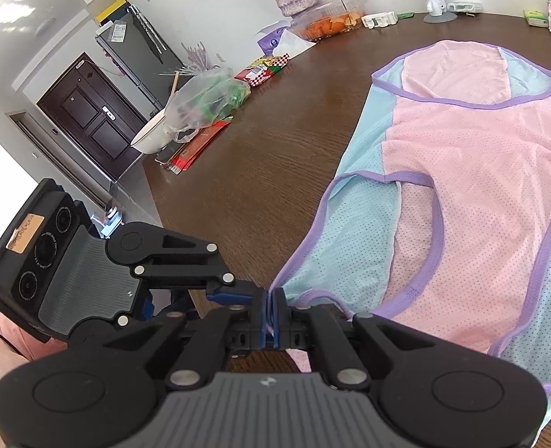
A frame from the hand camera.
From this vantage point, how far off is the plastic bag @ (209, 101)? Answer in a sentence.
The distance from the camera to the plastic bag @ (209, 101) comes out to 25.0 in.
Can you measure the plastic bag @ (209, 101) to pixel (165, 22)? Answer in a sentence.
The plastic bag @ (209, 101) and pixel (165, 22) are 90.4 in apart.
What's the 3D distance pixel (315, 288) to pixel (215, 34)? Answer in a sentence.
The segment joining pixel (315, 288) and pixel (215, 34) has a length of 77.9 in.
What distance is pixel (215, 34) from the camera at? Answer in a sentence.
Along the camera's viewing axis, pixel (215, 34) is 63.4 in out.
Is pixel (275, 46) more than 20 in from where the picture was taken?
Yes
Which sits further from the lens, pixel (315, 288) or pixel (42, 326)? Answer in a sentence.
When pixel (42, 326) and pixel (315, 288) are compared by camera distance, the farther is pixel (315, 288).
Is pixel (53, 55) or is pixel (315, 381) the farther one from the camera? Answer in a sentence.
For pixel (53, 55) versus pixel (315, 381), the deeper object is pixel (53, 55).
